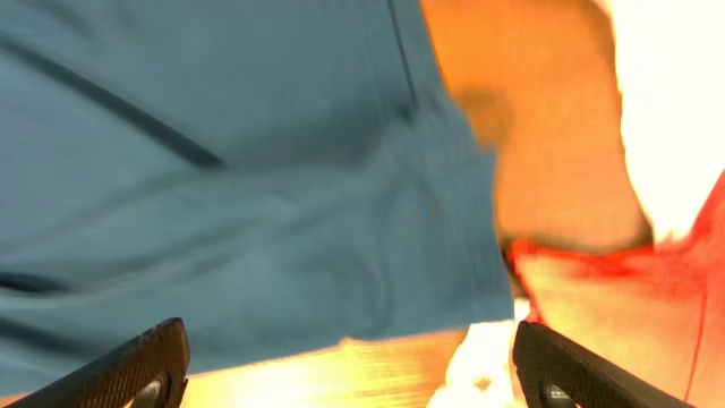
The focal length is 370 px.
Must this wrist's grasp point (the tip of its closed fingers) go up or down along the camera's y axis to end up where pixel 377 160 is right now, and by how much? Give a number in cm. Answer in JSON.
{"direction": "up", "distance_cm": 6.2}

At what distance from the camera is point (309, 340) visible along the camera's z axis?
0.833 feet

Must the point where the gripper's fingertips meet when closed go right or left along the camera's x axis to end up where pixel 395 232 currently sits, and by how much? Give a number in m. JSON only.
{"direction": "right", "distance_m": 0.024}

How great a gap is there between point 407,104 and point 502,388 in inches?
7.16

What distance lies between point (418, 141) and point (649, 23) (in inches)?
5.13

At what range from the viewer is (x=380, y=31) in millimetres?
228

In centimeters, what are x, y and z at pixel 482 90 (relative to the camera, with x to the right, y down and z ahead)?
(7.4, -6.8, 21.9)

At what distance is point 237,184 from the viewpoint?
0.838ft

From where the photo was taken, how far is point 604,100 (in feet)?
0.678

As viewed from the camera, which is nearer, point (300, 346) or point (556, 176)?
point (556, 176)

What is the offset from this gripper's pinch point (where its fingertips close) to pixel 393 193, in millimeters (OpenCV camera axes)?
(22, -41, 140)

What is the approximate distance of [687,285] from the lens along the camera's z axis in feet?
0.629

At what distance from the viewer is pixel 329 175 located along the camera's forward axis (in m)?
0.242

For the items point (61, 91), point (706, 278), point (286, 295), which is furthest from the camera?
point (61, 91)

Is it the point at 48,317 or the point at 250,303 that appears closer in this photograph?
the point at 250,303

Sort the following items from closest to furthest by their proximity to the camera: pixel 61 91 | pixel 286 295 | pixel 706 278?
pixel 706 278
pixel 286 295
pixel 61 91

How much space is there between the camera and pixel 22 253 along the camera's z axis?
299mm

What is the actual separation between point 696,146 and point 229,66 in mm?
276

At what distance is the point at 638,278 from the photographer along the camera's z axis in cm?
19.8

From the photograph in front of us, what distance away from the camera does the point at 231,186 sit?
256mm

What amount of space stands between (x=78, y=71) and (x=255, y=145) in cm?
15.5

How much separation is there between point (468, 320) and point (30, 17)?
389 mm

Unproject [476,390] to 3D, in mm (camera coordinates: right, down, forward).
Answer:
(72, 115, 224)

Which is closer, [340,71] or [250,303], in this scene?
[340,71]

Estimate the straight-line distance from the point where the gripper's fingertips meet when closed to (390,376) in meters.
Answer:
0.172

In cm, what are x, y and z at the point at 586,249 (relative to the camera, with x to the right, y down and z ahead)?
(13.4, 2.8, 21.5)

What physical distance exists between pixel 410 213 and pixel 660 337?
0.151m
